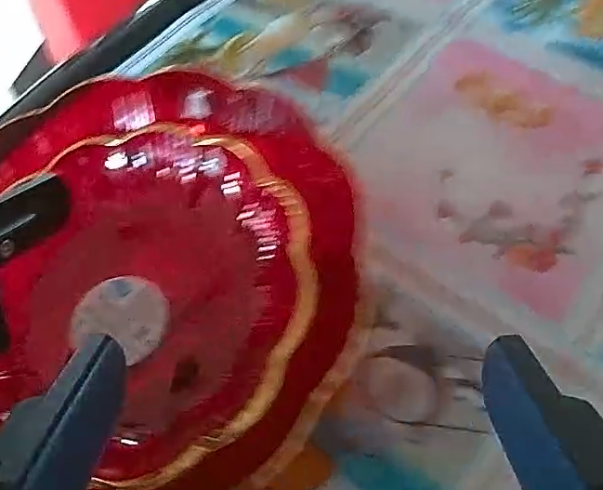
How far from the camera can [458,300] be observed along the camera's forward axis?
218mm

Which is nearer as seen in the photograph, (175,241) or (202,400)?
(202,400)

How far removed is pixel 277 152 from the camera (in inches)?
8.89

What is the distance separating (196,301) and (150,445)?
0.213 ft

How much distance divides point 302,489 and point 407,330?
0.07 m

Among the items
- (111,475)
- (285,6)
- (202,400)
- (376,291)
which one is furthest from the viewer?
(285,6)

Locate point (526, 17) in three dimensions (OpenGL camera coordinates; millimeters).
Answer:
(133, 132, -300)

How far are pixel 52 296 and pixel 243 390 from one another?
113mm

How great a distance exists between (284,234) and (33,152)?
0.439 ft

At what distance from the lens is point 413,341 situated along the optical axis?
0.694 ft

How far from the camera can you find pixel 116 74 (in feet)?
1.08

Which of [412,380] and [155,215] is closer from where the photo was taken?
[412,380]

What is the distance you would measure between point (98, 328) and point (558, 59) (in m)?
0.27

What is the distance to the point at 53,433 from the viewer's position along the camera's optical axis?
0.08 meters

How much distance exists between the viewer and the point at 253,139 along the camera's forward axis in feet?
0.77

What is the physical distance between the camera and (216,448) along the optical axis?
0.545 ft

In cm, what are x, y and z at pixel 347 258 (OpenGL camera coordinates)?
(1.5, -0.4, -18.6)

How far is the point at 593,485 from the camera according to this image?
2.70 inches

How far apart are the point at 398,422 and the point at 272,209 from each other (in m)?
0.09

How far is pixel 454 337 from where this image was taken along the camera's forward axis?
0.688 ft

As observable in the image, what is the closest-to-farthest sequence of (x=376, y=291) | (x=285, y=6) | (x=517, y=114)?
(x=376, y=291) → (x=517, y=114) → (x=285, y=6)

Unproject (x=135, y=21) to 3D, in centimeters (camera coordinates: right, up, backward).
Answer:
(-11.0, 14.4, -34.4)

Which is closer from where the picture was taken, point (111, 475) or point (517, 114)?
point (111, 475)
